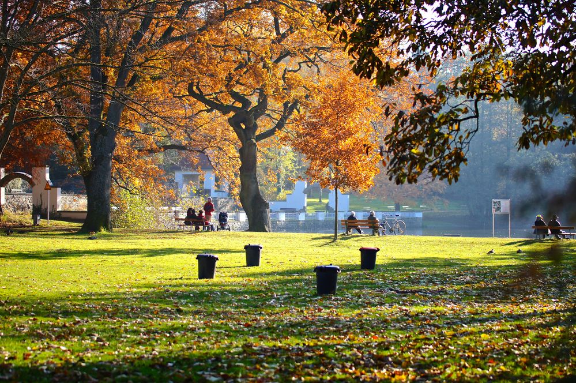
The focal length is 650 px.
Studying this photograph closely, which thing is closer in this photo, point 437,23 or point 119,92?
point 437,23

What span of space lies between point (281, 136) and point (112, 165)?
431 inches

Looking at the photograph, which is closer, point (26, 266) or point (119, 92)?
point (26, 266)

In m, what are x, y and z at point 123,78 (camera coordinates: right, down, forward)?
(-7.41, -5.07, 29.03)

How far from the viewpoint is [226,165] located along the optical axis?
40.2m

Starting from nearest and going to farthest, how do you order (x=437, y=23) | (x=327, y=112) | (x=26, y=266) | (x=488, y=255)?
(x=437, y=23) → (x=26, y=266) → (x=488, y=255) → (x=327, y=112)

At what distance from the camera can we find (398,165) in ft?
26.3

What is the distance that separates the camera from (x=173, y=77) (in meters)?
23.3

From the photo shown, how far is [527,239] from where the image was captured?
29891 millimetres

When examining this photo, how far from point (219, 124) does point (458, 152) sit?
36241 mm

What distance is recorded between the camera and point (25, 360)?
21.5 ft

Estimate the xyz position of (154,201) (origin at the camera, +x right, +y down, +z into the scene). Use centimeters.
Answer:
(-846, 64, 4103)

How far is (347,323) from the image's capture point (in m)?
9.66

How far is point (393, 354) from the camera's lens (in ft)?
24.8

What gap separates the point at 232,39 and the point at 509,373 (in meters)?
25.4

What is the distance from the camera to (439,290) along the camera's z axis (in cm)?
1375

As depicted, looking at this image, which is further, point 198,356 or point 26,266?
point 26,266

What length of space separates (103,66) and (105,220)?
585 inches

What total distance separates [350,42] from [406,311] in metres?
4.73

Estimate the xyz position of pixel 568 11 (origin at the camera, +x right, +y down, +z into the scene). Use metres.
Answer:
(3.52, -2.25, 8.10)

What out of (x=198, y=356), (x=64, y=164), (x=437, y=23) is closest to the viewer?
(x=198, y=356)

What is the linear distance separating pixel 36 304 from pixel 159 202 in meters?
31.5

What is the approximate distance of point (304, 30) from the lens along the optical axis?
1164 inches
